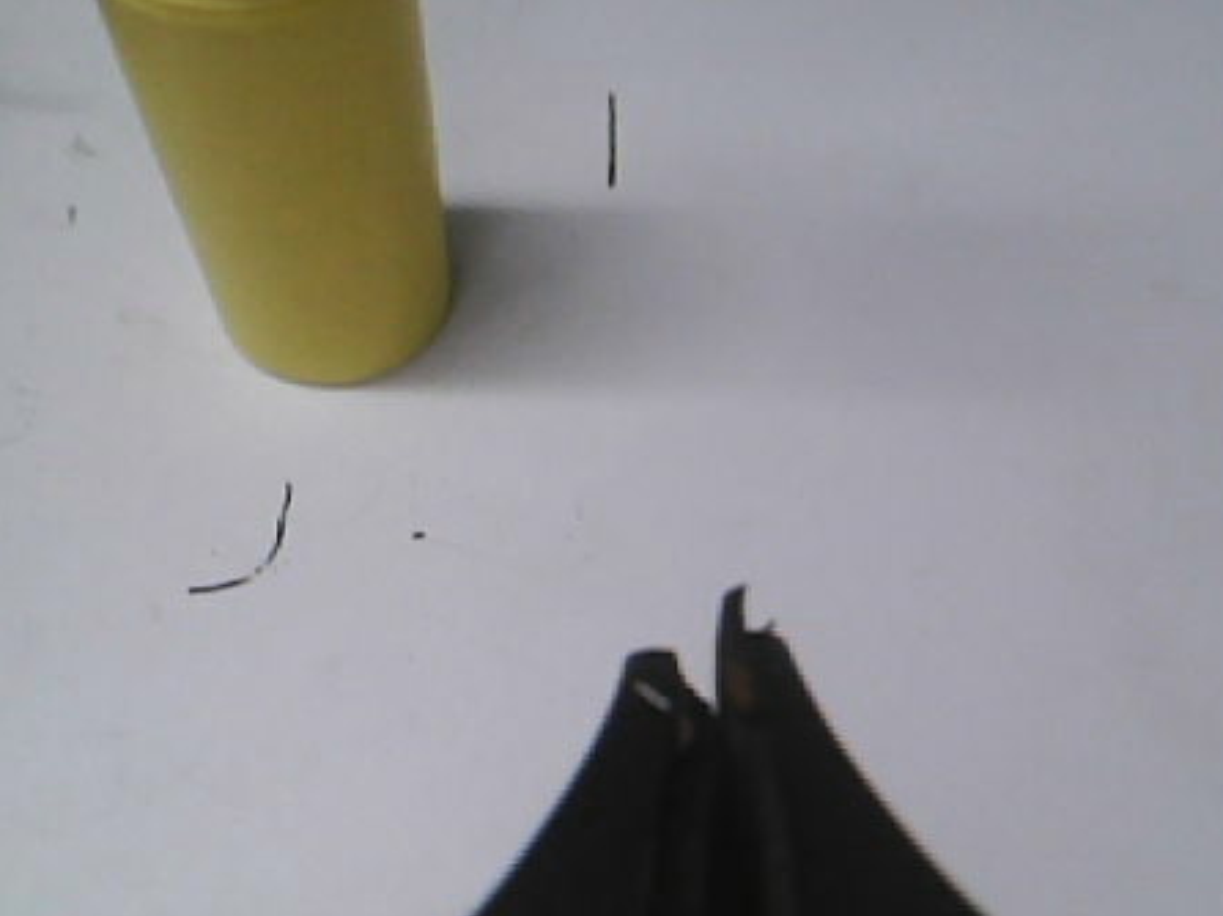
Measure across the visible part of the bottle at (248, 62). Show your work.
Real size ~ 5.8 cm
Endpoints: (129, 83), (421, 33)
Size in the image = sqrt((421 - 129)**2 + (83 - 33)**2) = 296 px
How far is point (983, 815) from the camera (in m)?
0.326
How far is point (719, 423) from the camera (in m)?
0.375
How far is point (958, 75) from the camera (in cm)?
45.0
